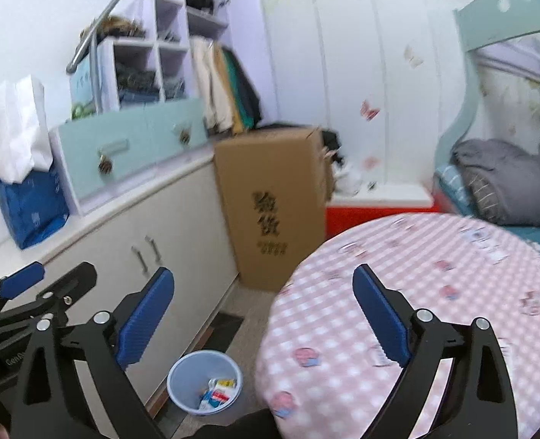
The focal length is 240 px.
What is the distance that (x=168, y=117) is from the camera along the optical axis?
33.53 inches

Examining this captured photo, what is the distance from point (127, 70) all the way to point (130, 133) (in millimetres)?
261

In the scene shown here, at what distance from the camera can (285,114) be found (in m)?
1.49

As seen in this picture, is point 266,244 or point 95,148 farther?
point 266,244

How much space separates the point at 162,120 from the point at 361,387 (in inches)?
39.91

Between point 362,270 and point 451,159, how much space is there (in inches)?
64.82

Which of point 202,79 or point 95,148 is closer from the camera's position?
point 95,148

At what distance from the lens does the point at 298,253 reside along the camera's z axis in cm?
112.1

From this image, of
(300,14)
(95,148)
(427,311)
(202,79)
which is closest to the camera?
(427,311)

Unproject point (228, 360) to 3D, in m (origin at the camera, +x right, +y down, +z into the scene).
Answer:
(-0.132, 0.464, 0.665)

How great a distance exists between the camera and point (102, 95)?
1.948 feet

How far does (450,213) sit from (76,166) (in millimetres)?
1738

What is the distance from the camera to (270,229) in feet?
3.62

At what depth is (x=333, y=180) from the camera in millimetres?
1376

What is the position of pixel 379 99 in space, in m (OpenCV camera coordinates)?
(0.713, -0.753, 1.253)

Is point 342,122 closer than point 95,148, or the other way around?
point 95,148

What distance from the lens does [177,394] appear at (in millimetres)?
583

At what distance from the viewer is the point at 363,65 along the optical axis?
1.17 metres

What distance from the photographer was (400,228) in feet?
1.44

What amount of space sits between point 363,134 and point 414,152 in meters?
0.38

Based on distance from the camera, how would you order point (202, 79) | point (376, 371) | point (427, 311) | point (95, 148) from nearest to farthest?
point (427, 311) < point (376, 371) < point (95, 148) < point (202, 79)

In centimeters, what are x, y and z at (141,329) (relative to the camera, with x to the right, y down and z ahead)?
(-5.0, 4.5, 7.6)

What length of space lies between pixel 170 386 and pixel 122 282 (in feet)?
1.21
